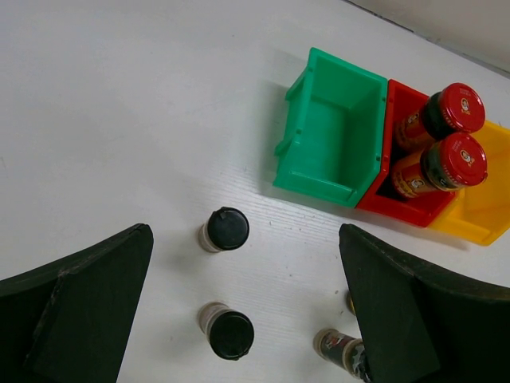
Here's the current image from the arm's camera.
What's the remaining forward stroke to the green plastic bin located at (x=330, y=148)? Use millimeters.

About 266 mm

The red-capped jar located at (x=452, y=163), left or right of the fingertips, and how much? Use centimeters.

22.4 cm to the right

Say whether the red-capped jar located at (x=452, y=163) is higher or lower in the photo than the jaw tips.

Higher

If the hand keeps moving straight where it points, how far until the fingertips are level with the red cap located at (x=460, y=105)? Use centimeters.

About 23.5 cm

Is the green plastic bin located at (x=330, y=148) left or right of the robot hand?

Right

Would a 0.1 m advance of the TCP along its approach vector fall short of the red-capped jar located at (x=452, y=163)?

Yes

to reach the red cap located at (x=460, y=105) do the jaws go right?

Yes

